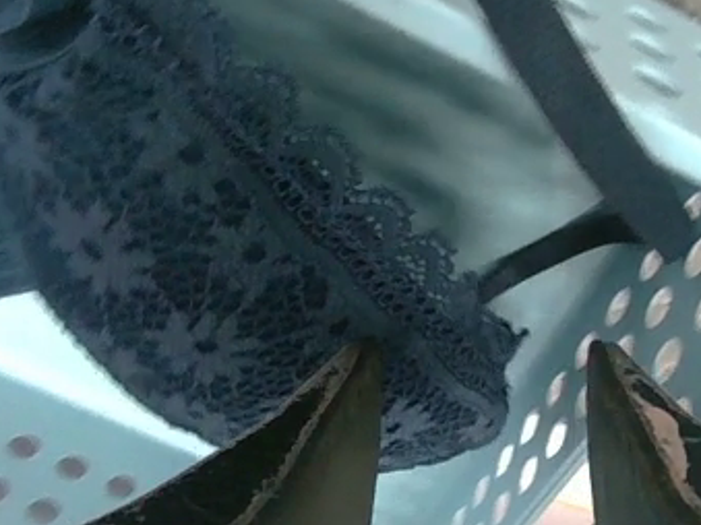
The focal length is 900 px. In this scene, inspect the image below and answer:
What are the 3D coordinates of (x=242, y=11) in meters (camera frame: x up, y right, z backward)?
(0.053, -0.022, -0.193)

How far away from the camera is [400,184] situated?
8.22 inches

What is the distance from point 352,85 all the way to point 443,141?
0.077ft

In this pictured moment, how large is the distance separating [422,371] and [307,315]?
0.069 ft

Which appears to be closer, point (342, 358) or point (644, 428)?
point (644, 428)

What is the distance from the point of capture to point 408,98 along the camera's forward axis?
0.20m

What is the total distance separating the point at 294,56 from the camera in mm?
197

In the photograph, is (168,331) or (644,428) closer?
(644,428)

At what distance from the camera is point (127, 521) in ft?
0.28

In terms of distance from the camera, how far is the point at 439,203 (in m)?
0.21

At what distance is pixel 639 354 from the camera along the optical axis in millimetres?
174

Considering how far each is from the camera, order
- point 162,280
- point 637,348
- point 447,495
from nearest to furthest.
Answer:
point 162,280 < point 637,348 < point 447,495

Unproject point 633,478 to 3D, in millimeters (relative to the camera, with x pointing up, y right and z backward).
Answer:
(-24, 31, -95)

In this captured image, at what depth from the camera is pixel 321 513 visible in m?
0.10

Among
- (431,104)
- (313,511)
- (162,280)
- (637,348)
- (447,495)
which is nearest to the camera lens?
(313,511)

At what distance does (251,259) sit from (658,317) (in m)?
0.09

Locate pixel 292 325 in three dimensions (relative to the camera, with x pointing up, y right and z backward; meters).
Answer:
(-0.009, -0.008, -0.131)

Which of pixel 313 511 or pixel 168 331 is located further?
pixel 168 331

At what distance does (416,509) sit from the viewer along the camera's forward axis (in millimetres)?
279

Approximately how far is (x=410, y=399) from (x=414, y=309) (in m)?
0.02

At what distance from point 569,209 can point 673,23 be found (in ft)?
0.18

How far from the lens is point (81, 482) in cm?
27.5

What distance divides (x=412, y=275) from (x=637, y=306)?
3.01 inches
